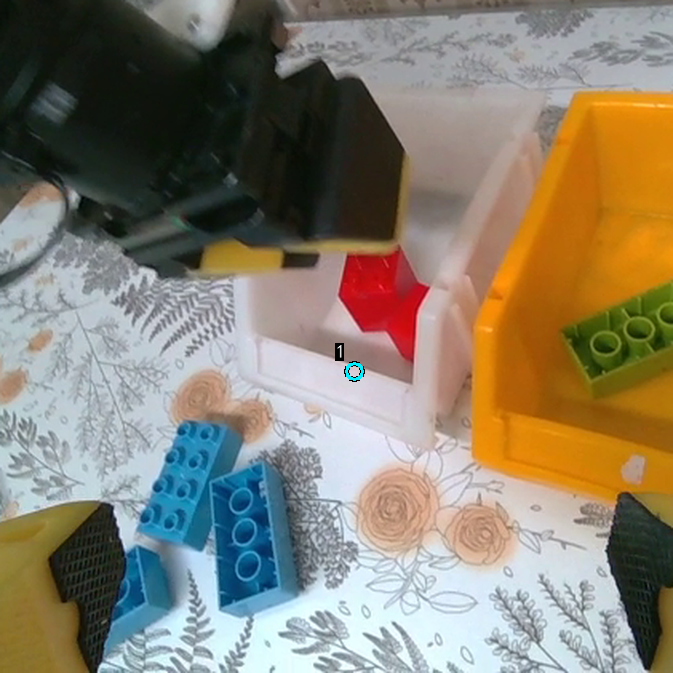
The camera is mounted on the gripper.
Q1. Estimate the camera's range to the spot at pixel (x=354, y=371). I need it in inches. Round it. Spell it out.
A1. Twelve inches

